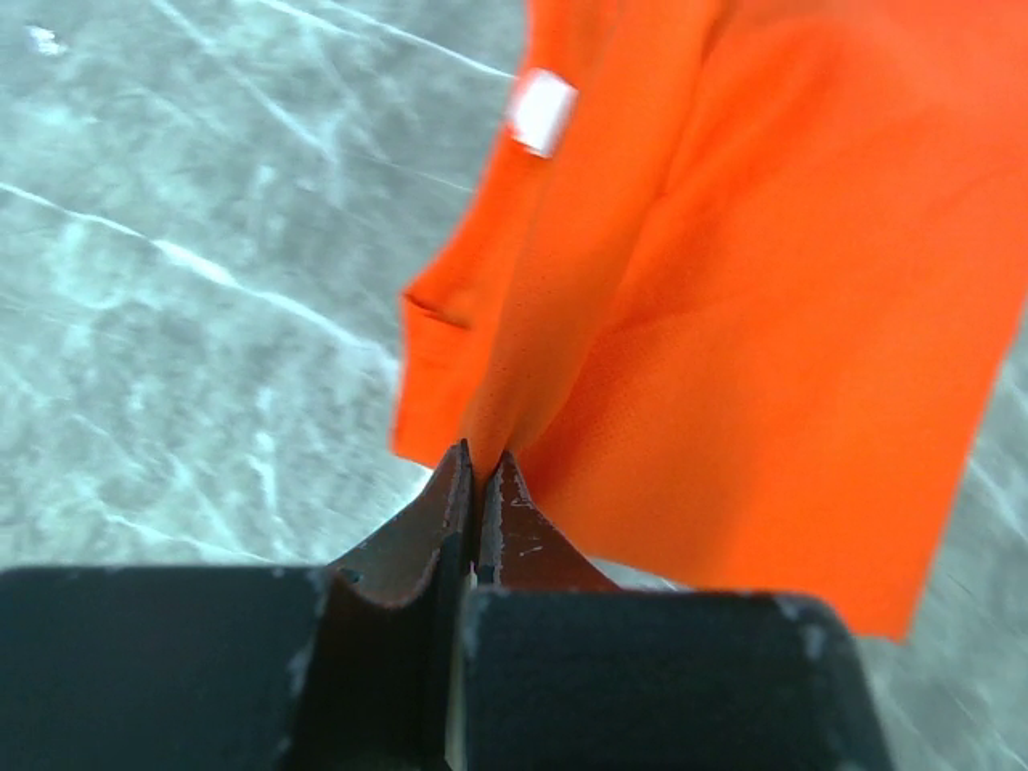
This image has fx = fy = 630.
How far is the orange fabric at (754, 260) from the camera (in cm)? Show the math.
True span ≈ 18.7 cm
Edges: (486, 176), (1009, 341)
Apparent span = √((1009 - 486)² + (341 - 176)²) = 548 px
Distance from the camera = focal length · true span / apparent span = 630 · 18.7 / 548 = 21.5 cm
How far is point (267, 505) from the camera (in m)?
0.215
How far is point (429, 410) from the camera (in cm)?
21.5
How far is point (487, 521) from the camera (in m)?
0.102
